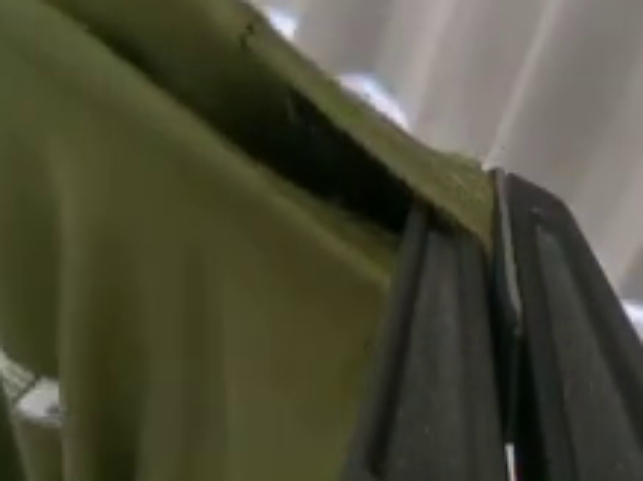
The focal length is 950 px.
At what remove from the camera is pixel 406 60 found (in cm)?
152.5

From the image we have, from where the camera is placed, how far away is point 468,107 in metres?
1.455

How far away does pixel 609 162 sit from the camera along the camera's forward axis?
130.3 cm

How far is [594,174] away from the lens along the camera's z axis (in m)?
1.330

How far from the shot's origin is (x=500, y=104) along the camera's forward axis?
141.1 cm

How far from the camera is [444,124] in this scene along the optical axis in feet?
4.901

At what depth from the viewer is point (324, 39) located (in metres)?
1.588
